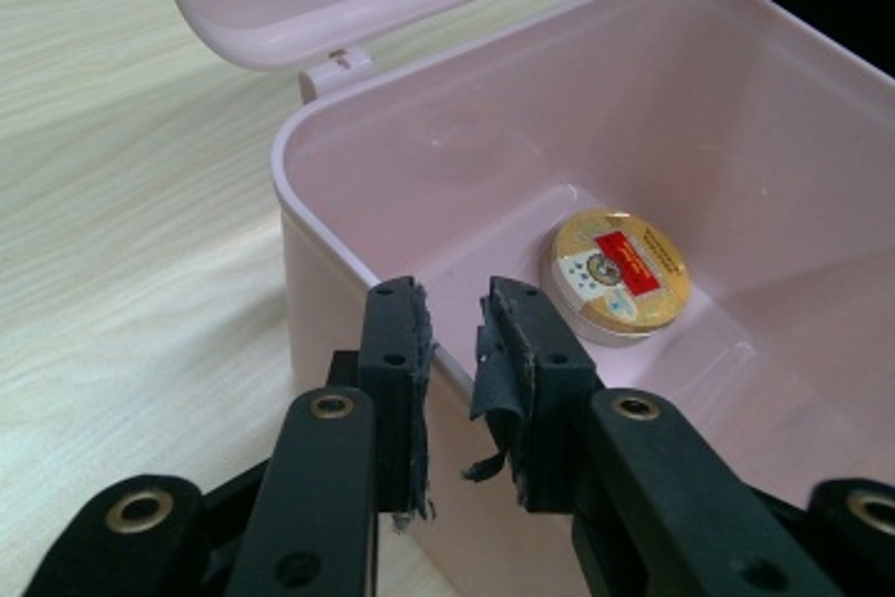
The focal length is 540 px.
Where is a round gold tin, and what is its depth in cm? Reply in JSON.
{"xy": [615, 267], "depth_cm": 26.1}
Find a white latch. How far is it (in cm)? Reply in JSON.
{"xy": [346, 68], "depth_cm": 14.5}
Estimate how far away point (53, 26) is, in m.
0.319
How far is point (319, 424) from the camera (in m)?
0.069
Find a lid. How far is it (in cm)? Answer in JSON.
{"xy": [267, 33], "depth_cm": 14.3}
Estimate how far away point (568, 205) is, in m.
0.310
